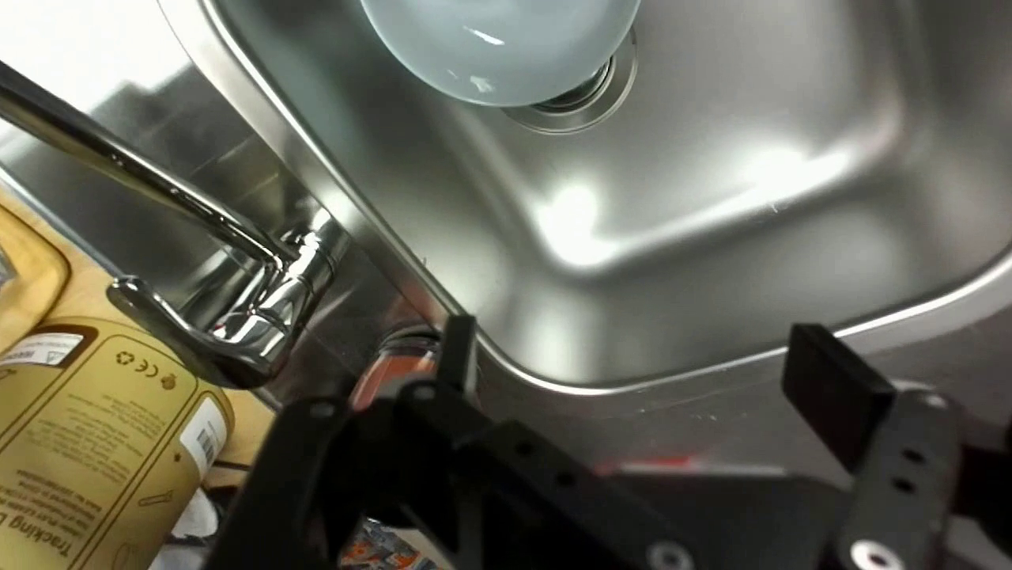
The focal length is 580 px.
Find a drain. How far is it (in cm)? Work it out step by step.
Pixel: (585, 105)
Edge pixels: (531, 129), (636, 62)
Apparent span = sqrt((636 - 531)**2 + (129 - 62)**2) = 125 px
True span ~ 9.4 cm
Depth = focal length * true span / apparent span = 580 * 9.4 / 125 = 43.6 cm
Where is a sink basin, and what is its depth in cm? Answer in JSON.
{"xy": [775, 188], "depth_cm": 47.5}
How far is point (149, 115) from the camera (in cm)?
36.2
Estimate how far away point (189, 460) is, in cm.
45.7
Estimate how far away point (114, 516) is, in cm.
39.4
